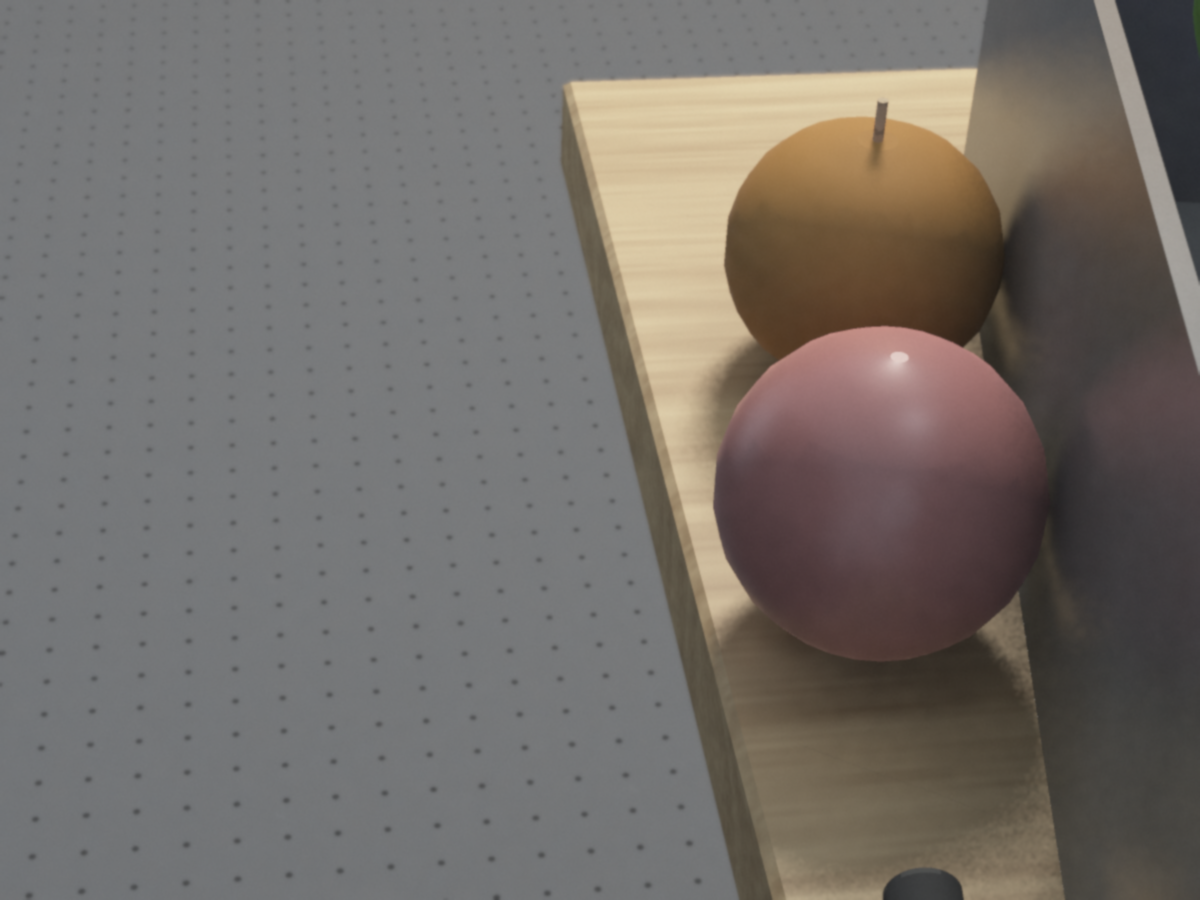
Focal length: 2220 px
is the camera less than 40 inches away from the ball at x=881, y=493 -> yes
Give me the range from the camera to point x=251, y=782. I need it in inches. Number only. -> 53.8
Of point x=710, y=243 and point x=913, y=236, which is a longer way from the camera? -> point x=710, y=243
